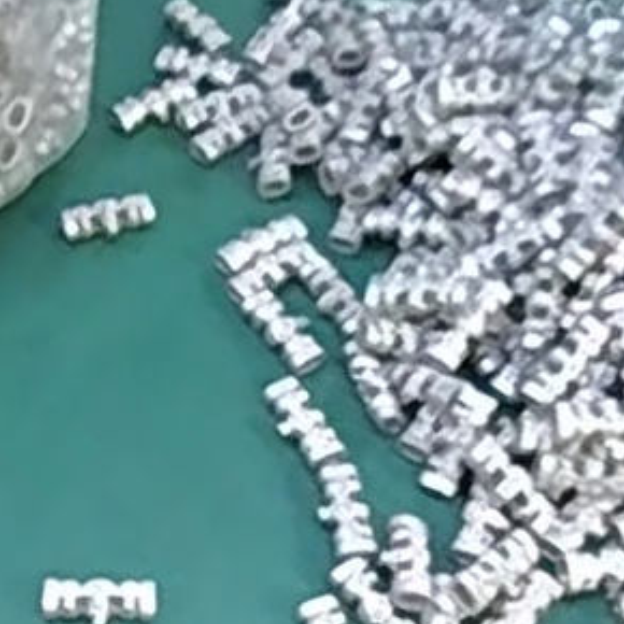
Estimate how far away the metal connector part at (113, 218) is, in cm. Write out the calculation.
Endpoints: (59, 226), (156, 210)
Physical span ≈ 3.2 cm
Apparent span = √((156 − 59)² + (226 − 210)²) = 98 px
Focal length ≈ 1410 px
Distance from the camera = focal length × physical span / apparent span = 1410 × 3.2 / 98 = 46.0 cm
